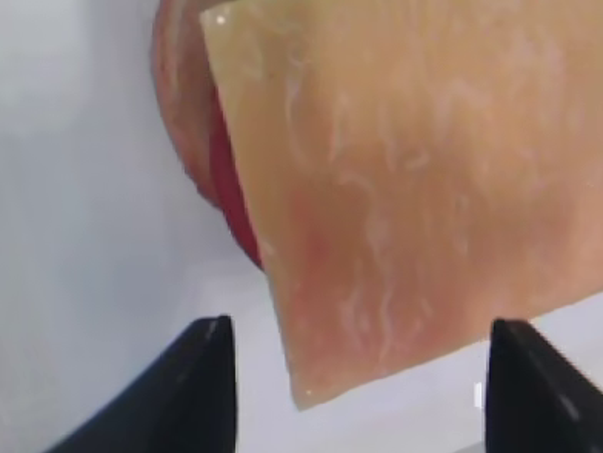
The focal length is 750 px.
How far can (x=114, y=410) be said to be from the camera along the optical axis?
0.092 m

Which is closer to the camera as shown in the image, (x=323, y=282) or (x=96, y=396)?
(x=323, y=282)

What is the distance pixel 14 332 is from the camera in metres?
0.193

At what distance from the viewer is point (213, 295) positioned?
0.207 m

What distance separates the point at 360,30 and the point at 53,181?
0.284ft

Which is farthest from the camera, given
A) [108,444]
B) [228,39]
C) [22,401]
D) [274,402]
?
[274,402]

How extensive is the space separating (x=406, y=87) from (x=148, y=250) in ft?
0.281

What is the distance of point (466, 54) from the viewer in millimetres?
147

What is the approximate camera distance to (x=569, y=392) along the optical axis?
9.2 centimetres

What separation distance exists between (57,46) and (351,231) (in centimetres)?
8.1

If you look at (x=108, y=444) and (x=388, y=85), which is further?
(x=388, y=85)

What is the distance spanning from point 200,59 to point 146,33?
0.020 meters

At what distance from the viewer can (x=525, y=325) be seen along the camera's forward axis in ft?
0.371

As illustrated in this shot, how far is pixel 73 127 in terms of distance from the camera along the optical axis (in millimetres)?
181

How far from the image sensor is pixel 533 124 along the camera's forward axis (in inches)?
6.12

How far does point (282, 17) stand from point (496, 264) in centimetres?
7.1

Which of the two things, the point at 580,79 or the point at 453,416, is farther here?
the point at 453,416

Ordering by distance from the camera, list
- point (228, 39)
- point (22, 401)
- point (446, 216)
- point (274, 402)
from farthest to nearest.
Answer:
1. point (274, 402)
2. point (22, 401)
3. point (446, 216)
4. point (228, 39)

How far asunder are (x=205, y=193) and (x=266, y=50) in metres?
0.051

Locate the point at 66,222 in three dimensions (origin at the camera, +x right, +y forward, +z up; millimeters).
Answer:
(-57, 189, 1)

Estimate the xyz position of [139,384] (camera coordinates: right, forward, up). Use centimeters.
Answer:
(-2.0, 9.7, -1.9)

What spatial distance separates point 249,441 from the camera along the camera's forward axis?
0.747 feet

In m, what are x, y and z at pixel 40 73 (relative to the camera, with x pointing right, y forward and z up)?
(-0.059, 0.175, 0.035)
